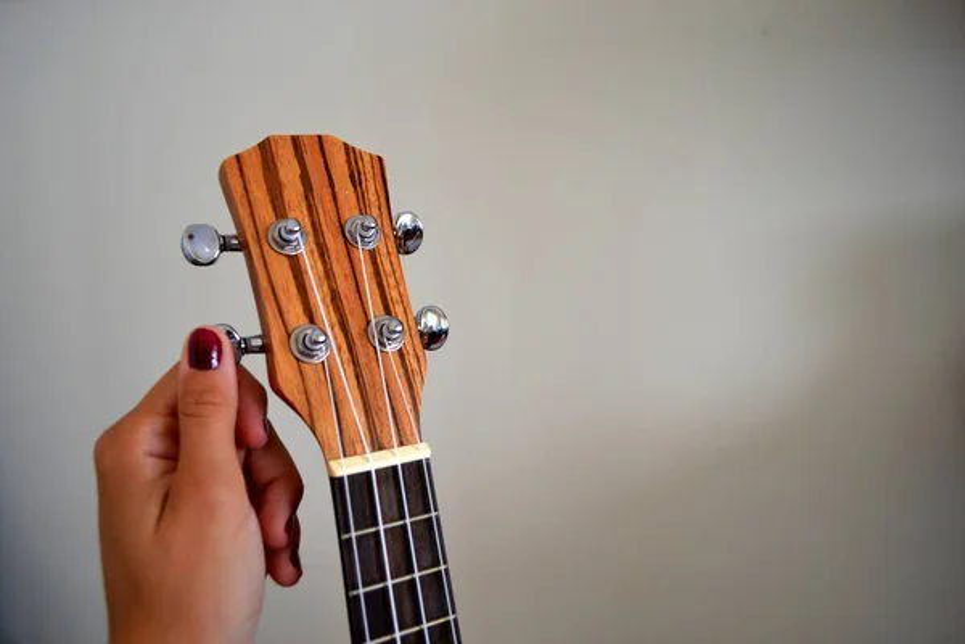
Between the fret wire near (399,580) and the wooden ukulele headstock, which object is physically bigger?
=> The wooden ukulele headstock
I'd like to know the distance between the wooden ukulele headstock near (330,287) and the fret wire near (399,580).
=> 4 inches
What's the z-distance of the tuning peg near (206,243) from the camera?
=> 12 inches
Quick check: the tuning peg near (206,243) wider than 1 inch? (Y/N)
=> N
